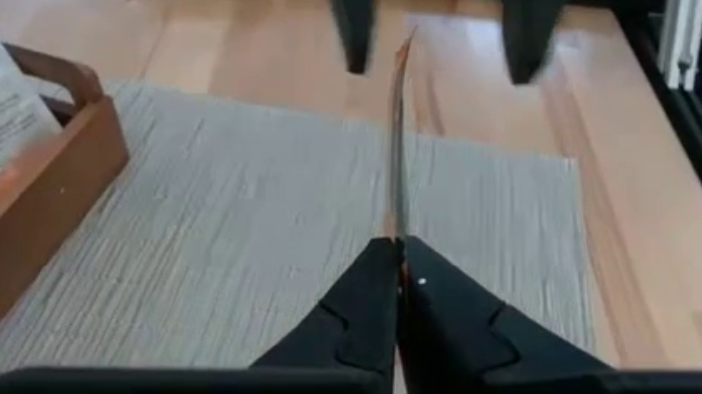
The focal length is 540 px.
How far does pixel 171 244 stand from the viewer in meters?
0.28

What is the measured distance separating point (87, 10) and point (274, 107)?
6.98 inches

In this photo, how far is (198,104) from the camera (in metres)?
0.35

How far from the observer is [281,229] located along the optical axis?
29.6cm

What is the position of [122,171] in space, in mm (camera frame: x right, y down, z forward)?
(-131, -15, 309)

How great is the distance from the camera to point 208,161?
321 mm

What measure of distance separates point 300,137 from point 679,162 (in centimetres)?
25.3

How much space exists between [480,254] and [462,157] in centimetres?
7.2

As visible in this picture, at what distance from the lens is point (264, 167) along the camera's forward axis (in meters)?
0.32

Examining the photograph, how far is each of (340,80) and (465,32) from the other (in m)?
0.12

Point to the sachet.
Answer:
(395, 236)

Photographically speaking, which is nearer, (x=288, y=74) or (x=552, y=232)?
(x=552, y=232)

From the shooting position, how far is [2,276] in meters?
0.24

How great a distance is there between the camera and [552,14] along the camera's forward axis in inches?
4.15

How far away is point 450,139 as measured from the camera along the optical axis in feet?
1.16

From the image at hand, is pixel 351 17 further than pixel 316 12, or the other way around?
pixel 316 12

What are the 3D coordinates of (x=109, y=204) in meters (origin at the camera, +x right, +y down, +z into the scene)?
(-0.132, 0.004, 0.294)
